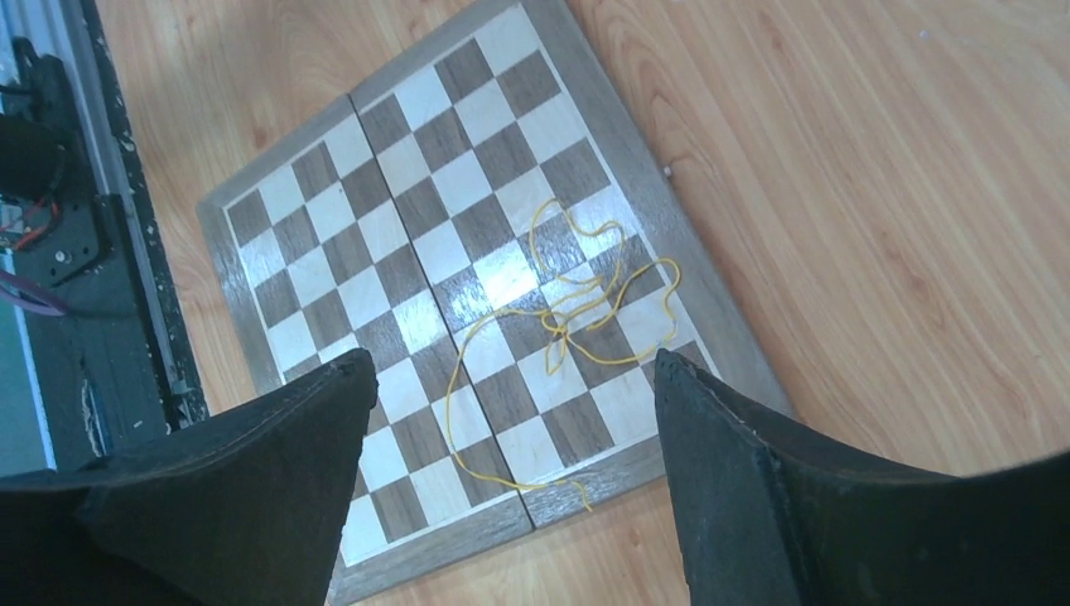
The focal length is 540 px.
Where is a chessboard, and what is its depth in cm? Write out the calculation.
Pixel: (376, 236)
Opposite edges: (343, 98), (569, 514)
Size in the image = sqrt((569 - 343)**2 + (514 - 98)**2) = 473 px
True size ~ 28.6 cm
Distance = focal length * true size / size in the image = 540 * 28.6 / 473 = 32.7 cm
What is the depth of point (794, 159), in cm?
28.4
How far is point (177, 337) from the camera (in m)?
0.417
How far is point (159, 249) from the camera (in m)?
0.429
